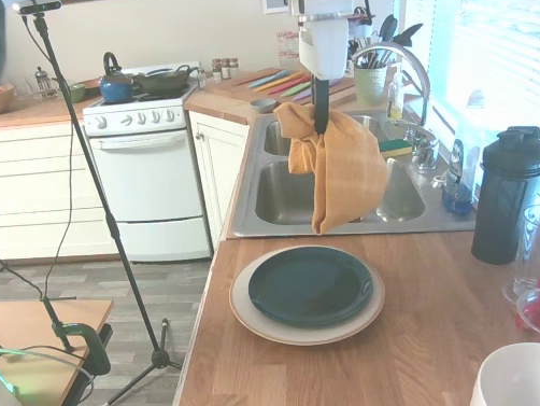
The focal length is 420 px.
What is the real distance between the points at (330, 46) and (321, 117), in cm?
14.3
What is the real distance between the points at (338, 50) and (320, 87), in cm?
10.0
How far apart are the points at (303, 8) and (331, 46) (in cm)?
6.3
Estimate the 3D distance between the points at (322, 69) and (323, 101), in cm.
10.5
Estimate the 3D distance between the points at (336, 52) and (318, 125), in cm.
15.0
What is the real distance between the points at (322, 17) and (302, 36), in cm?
15.1
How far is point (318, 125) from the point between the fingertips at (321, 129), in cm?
1.5
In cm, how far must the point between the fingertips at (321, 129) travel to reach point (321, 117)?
2.6
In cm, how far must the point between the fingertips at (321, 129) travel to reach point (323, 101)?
5.2
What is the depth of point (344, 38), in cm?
54.3
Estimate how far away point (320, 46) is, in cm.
54.6
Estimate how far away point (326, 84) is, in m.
0.643
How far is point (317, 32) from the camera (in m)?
0.541
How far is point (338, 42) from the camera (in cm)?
54.4
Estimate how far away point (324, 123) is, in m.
0.683
